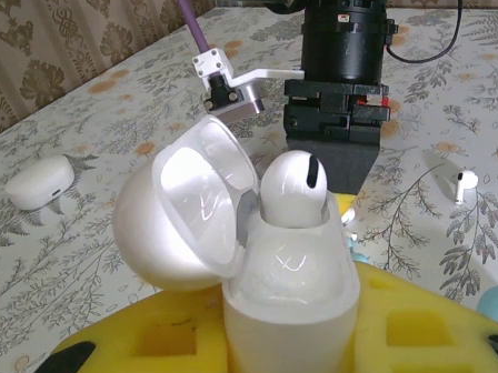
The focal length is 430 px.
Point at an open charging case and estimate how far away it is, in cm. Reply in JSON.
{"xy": [285, 310], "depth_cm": 5.9}
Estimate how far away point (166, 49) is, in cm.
70.7
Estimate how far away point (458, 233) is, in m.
0.30
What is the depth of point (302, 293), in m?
0.06
